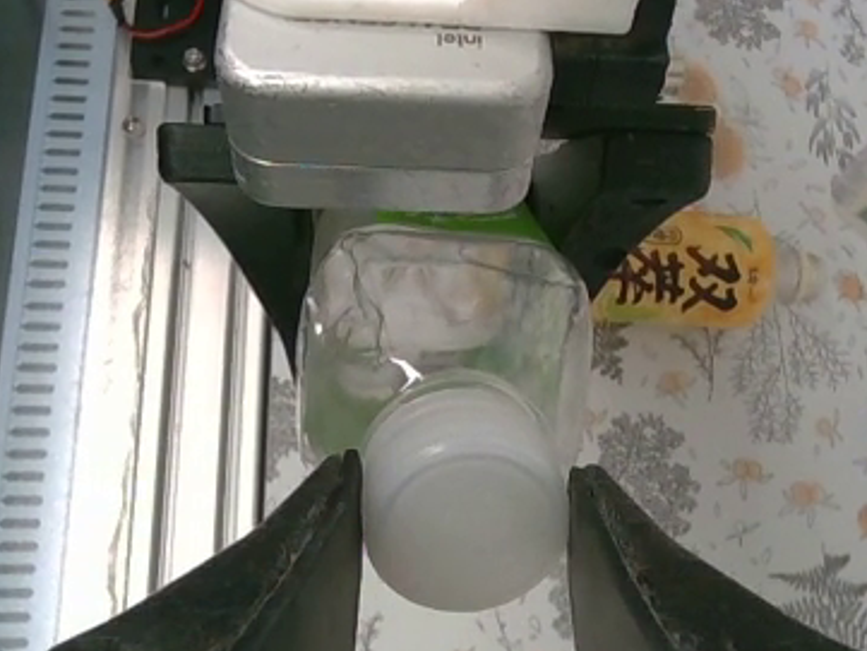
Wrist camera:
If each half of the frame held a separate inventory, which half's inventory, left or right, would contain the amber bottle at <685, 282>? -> right
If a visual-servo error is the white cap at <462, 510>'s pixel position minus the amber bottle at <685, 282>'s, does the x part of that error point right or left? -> left
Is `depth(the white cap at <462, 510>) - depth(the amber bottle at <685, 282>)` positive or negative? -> negative
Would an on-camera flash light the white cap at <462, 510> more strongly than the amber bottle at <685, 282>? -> yes
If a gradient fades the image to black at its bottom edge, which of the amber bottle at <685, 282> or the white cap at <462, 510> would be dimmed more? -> the white cap
